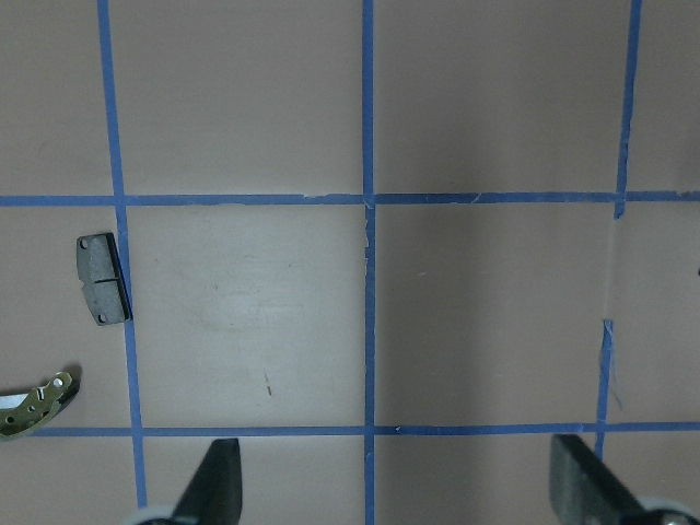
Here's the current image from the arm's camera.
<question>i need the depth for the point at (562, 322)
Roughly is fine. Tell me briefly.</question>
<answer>The point at (562, 322) sits 51 centimetres from the camera.</answer>
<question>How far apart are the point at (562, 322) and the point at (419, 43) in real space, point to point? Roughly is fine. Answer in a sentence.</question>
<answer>The distance from the point at (562, 322) to the point at (419, 43) is 30 centimetres.</answer>
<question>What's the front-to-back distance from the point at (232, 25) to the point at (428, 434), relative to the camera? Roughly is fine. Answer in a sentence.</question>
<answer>Subtracting the depth of the point at (232, 25) from that of the point at (428, 434) gives 7 centimetres.</answer>
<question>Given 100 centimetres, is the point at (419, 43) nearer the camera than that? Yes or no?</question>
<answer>yes</answer>
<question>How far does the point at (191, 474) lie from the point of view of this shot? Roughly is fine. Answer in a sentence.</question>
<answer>The camera is separated from the point at (191, 474) by 53 centimetres.</answer>
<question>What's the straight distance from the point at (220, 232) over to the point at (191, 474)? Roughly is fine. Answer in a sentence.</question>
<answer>The direct distance between the point at (220, 232) and the point at (191, 474) works out to 26 centimetres.</answer>
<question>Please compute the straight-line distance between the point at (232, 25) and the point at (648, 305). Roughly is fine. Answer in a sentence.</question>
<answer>distance from the point at (232, 25) to the point at (648, 305) is roughly 48 centimetres</answer>
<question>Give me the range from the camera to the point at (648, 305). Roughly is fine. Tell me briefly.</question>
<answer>The camera depth at the point at (648, 305) is 51 centimetres.</answer>
